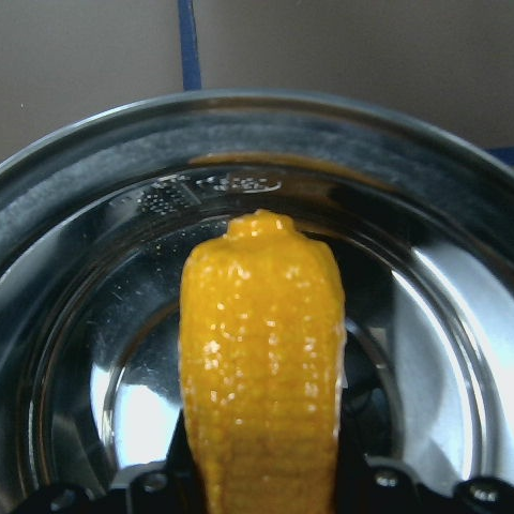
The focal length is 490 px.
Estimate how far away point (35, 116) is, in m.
0.28
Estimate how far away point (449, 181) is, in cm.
15.0
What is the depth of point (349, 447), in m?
0.13
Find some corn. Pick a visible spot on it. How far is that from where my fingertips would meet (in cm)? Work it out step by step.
Where the fingertips would meet: pixel (257, 439), depth ~ 16.0 cm
Corn: pixel (263, 334), depth ~ 12.0 cm
Forward = object depth - fingertip depth = 12.0 - 16.0 = -4.0 cm
Right of the fingertips ~ -0.1 cm
Down from the fingertips ~ -4.0 cm
Total distance = sqrt(forward**2 + right**2 + down**2) = sqrt((-4.0)**2 + (-0.1)**2 + (-4.0)**2) = 5.7 cm
